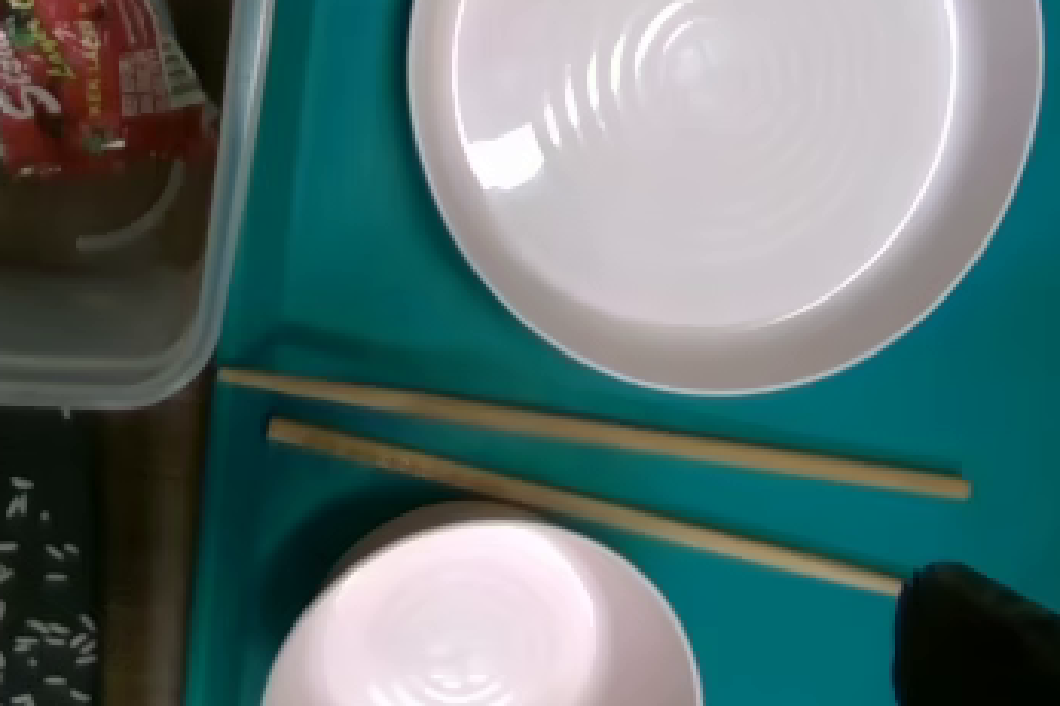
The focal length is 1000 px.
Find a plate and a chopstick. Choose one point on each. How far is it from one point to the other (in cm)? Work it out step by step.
Plate: at (725, 7), depth ≈ 29.6 cm
Chopstick: at (768, 459), depth ≈ 31.3 cm
Gap across the image ≈ 14.0 cm
Depth gap = 31.3 - 29.6 = 1.7 cm
Straight-line distance = √(gap across the image² + depth gap²) = √(14.0² + 1.7²) = 14.1 cm
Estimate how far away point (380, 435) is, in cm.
30.0
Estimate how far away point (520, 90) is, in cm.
29.0
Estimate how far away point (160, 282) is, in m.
0.283
